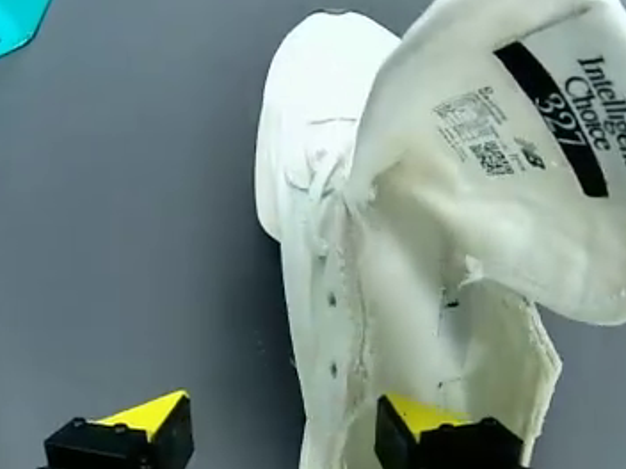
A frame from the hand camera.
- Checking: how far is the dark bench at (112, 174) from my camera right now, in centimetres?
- Depth: 20.3 cm.
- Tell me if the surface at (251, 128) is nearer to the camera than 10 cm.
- no
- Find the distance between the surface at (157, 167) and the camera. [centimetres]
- Estimated at 20.5 cm.
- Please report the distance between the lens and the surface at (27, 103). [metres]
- Approximately 0.215 m.
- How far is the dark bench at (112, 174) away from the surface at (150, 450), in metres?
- Around 0.176 m, point to point.
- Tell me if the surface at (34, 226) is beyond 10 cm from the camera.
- yes
